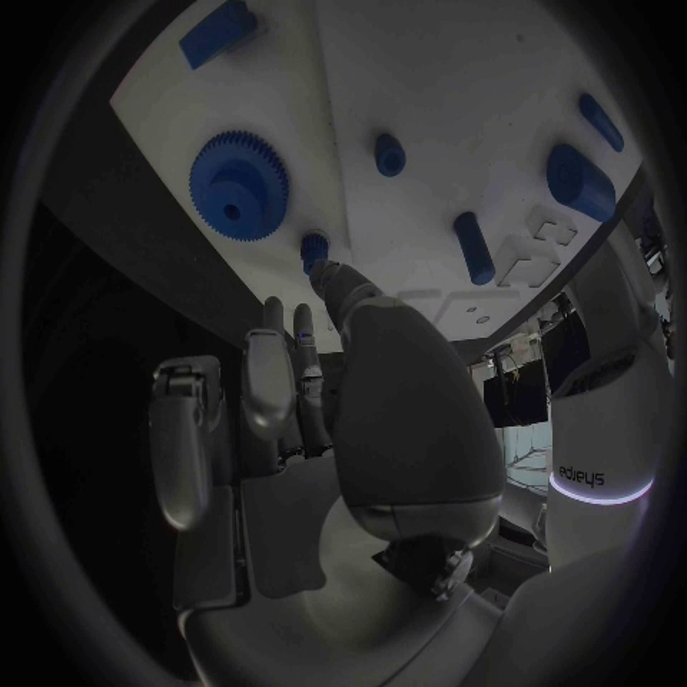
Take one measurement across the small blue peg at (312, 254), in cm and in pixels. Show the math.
Actual span ≈ 2.0 cm
Opposite edges: (301, 254), (328, 254)
Span in the image = 328 − 301 = 27 px
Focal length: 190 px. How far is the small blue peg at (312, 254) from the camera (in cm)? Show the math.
Distance = focal length × actual span / span in the image = 190 × 2.0 / 27 = 14.1 cm
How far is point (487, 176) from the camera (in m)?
0.073
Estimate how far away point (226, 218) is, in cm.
9.2
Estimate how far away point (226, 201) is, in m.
0.082
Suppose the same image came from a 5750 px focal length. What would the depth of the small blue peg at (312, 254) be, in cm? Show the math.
Distance = focal length × actual span / span in the image = 5750 × 2.0 / 27 = 425.9 cm
